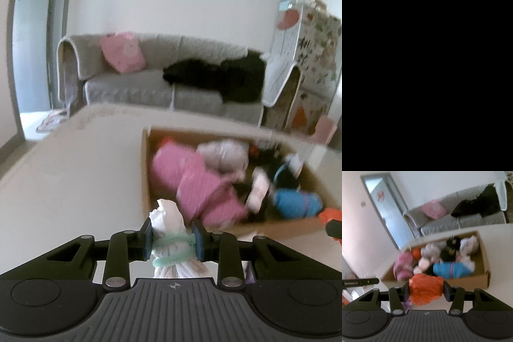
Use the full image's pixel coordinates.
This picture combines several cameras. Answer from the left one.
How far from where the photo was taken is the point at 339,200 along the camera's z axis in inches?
13.44

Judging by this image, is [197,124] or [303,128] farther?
[303,128]

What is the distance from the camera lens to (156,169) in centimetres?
27.6

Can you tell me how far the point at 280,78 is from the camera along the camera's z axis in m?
0.984

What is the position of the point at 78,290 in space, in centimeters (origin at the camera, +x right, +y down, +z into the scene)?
(-3.0, 3.7, 4.9)

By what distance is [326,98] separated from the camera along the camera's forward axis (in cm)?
117.0

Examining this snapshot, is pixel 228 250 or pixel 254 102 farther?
pixel 254 102

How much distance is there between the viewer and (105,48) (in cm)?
123.7

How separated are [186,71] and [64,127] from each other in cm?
95.5

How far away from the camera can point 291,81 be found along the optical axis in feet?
3.225

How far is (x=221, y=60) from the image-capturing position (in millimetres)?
1444

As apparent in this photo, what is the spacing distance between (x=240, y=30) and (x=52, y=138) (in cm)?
180.8

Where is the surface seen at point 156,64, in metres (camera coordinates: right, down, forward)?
(-0.129, -0.916, 1.521)

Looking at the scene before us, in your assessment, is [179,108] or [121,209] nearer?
[121,209]

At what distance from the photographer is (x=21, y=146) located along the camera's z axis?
1.238 metres

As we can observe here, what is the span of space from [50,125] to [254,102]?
1.679 m

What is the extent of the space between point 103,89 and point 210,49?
0.954 meters
